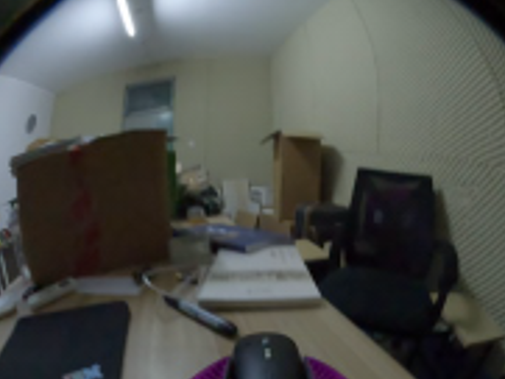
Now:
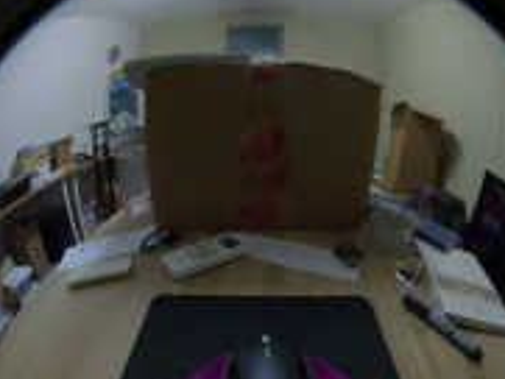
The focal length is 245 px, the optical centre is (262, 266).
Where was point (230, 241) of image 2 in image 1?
[64, 283]
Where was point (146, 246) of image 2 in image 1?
[24, 295]
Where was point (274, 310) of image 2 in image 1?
[68, 317]
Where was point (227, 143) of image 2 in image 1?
[59, 212]
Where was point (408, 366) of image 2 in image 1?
[140, 344]
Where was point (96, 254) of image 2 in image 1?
[1, 304]
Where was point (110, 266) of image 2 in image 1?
[5, 307]
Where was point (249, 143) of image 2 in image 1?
[71, 209]
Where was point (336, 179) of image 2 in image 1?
[135, 220]
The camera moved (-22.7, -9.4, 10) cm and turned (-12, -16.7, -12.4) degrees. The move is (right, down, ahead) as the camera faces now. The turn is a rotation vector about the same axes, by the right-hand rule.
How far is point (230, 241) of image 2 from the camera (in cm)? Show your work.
In image 1: (64, 283)
Lens distortion: too large to triangulate
Estimated depth: about 37.9 cm
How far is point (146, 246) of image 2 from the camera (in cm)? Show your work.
In image 1: (24, 295)
Lens distortion: too large to triangulate
Estimated depth: about 38.0 cm
